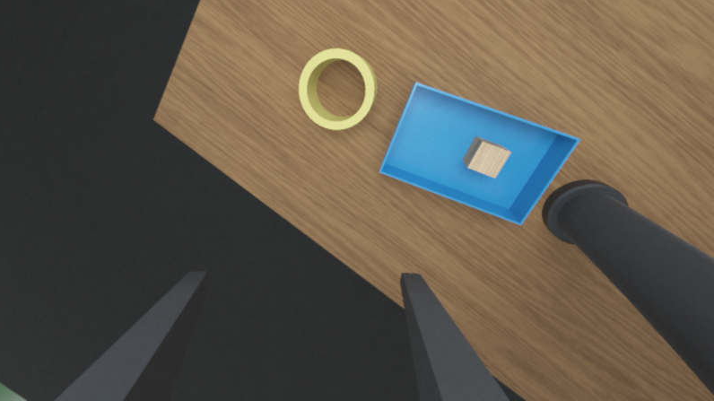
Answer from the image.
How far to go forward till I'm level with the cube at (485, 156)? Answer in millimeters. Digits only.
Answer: 244
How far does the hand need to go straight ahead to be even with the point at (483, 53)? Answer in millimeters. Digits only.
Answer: 307
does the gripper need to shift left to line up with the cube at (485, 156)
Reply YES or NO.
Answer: NO
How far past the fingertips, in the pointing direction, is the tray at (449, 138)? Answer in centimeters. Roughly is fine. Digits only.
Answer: 29
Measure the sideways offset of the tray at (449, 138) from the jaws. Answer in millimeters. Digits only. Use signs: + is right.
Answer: +168
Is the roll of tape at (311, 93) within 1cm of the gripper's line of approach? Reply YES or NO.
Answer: NO
